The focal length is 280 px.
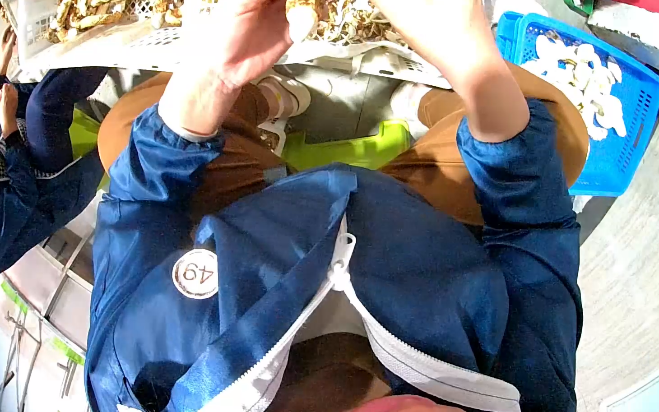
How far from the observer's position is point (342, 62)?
1.202 ft

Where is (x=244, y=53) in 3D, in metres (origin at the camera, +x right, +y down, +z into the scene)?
(-0.070, -0.121, 0.191)

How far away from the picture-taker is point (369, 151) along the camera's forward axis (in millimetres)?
681

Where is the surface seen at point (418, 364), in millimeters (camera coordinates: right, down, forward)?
(33, 62, 91)

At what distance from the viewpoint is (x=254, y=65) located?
20.8cm

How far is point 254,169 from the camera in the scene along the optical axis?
15.62 inches

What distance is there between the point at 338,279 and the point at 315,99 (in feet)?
2.314

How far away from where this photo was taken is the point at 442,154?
14.15 inches

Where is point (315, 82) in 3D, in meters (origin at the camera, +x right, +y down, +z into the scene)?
(-0.042, -0.333, 0.699)

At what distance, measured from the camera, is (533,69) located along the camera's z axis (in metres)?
0.436

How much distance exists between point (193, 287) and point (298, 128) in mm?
719

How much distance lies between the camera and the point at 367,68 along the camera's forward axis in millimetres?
370

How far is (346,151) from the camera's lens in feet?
2.324

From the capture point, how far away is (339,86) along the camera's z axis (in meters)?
0.704
